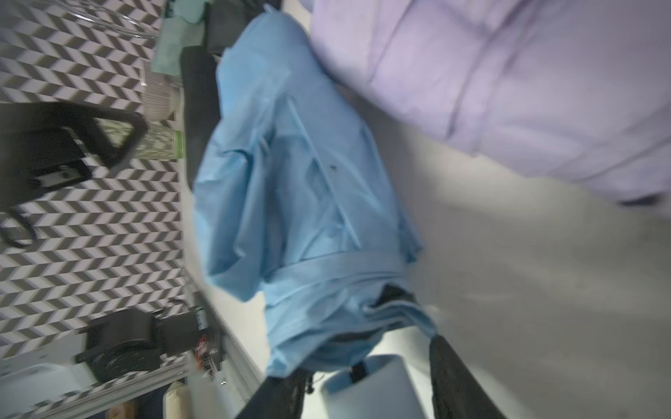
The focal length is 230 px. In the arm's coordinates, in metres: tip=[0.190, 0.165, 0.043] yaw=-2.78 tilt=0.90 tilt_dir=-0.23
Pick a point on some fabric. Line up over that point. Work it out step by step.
Fabric: pixel (304, 230)
Spot straight below the gripper: (399, 322)
Gap right in the picture ≈ -0.005 m
Gap up in the picture ≈ 0.046 m
Picture right, in the arm's axes = (cos(yaw), sin(yaw)) = (cos(-2.78), sin(-2.78)) = (-0.935, -0.354)
Picture up, in the arm's axes = (-sin(yaw), cos(yaw)) = (0.354, -0.935)
Move = gap right × picture right + gap up × picture up = -0.005 × (-0.935, -0.354) + 0.046 × (0.354, -0.935) = (0.021, -0.041) m
Target = tip + move = (0.190, 0.165) + (0.021, -0.041) = (0.211, 0.124) m
Distance to move = √(0.021² + (-0.041)²) = 0.046 m
Lined up already (within 0.02 m)? 0.046 ≥ 0.02, so no
